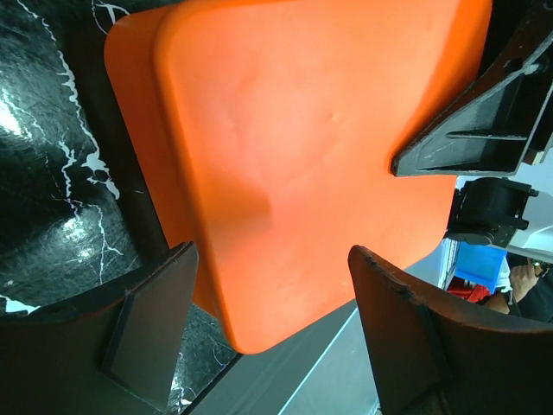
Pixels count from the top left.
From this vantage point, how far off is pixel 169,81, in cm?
Measured from the camera, pixel 169,81 is 11.8 centimetres away.

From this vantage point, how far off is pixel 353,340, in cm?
Measured from the camera, pixel 353,340 is 49.0 centimetres away.

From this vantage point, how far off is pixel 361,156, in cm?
Measured from the camera, pixel 361,156 is 18.1 centimetres away.

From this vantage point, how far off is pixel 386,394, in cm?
Measured from the camera, pixel 386,394 is 10.3 centimetres away.

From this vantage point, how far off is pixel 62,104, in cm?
Measured from the camera, pixel 62,104 is 14.5 centimetres away.

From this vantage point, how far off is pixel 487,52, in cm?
Measured from the camera, pixel 487,52 is 21.1 centimetres away.

